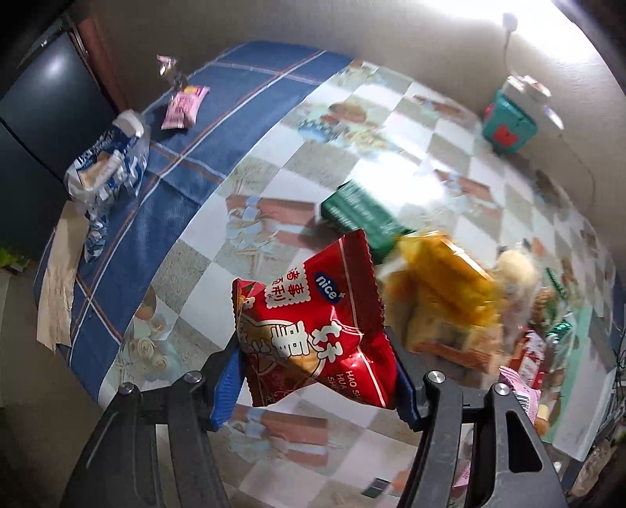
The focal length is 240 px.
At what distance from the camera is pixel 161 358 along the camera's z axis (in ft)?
0.61

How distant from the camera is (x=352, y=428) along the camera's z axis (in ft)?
0.58

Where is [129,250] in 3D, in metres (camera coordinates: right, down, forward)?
(-0.209, -0.021, 0.217)

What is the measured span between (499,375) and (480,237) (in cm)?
16.2

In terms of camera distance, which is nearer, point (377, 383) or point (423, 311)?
point (377, 383)

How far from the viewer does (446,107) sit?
0.30 m

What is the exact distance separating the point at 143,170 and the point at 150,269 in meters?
0.14

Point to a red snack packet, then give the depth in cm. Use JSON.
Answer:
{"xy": [313, 332], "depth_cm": 8.2}

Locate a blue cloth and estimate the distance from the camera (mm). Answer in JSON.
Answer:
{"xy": [219, 129], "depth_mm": 266}

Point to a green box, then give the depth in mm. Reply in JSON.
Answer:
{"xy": [361, 215], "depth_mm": 205}

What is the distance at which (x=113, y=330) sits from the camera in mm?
191

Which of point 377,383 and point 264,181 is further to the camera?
point 264,181

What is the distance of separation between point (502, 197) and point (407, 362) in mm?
323

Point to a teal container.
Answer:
(508, 125)

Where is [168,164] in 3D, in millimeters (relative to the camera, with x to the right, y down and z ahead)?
(-187, -135, 249)

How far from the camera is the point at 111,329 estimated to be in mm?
191

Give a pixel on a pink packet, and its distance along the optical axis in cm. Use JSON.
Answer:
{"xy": [183, 105], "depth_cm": 24.2}

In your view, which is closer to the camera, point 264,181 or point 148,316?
point 148,316

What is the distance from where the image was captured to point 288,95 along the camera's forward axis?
0.29 metres

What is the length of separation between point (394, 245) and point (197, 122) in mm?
313

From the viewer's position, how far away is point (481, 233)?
23.4cm

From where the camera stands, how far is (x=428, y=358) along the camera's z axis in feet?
0.64

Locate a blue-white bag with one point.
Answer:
(109, 160)
